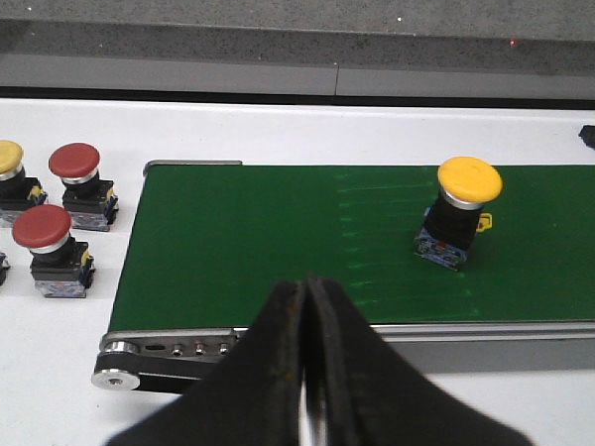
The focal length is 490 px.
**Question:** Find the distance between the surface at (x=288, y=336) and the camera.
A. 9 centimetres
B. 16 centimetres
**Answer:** A

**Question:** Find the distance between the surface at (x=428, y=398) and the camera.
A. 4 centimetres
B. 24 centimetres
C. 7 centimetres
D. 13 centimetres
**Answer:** C

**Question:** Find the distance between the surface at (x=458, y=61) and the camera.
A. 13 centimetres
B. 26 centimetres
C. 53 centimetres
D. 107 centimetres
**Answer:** C

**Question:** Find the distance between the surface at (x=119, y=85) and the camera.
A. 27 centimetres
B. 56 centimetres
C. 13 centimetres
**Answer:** B

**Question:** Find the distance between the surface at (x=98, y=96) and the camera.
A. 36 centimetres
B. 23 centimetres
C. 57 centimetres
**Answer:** C

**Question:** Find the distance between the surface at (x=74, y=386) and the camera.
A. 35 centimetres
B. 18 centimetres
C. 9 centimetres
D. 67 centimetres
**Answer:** A

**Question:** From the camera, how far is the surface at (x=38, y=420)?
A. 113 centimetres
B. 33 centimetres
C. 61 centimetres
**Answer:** B

